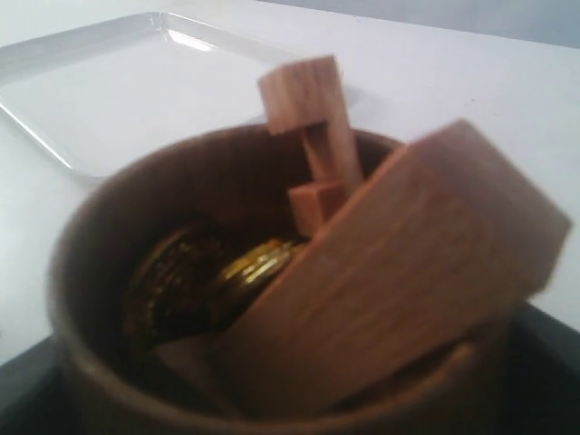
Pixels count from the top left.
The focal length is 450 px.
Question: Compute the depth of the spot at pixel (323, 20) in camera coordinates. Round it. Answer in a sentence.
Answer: The estimated depth of the spot at pixel (323, 20) from the camera is 0.46 metres.

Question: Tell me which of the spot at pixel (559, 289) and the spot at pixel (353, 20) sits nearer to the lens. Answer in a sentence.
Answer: Of the spot at pixel (559, 289) and the spot at pixel (353, 20), the lower depth value goes to the spot at pixel (559, 289).

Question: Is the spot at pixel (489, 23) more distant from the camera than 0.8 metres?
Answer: No

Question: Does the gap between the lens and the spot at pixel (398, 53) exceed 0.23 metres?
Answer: Yes

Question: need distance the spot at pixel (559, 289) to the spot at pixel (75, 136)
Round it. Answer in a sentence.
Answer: The straight-line distance between the spot at pixel (559, 289) and the spot at pixel (75, 136) is 0.25 metres.

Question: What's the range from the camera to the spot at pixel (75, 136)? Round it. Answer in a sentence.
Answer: The distance from the camera to the spot at pixel (75, 136) comes out to 0.25 metres.

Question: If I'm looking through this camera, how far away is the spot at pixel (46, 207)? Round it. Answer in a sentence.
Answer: In camera coordinates, the spot at pixel (46, 207) has a depth of 0.20 metres.

